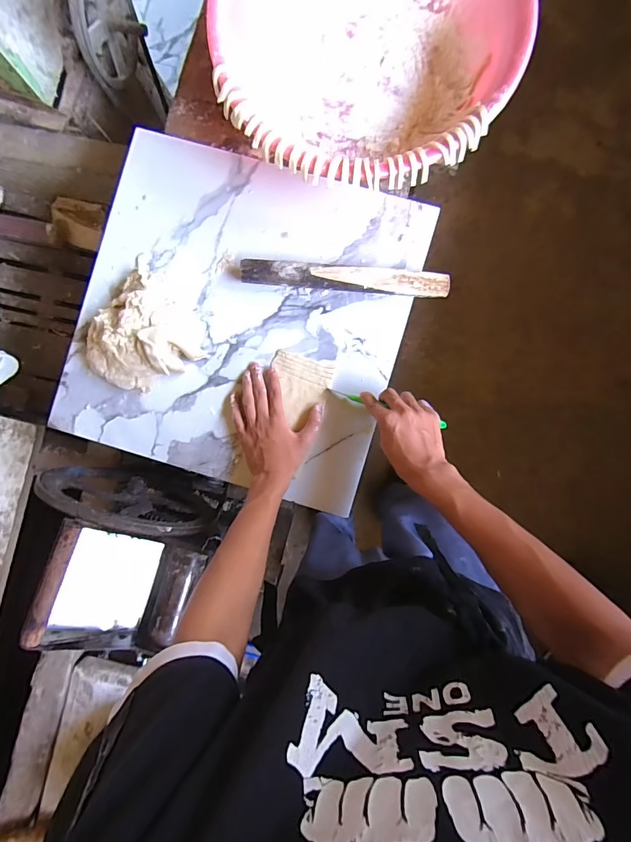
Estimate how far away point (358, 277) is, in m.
0.584
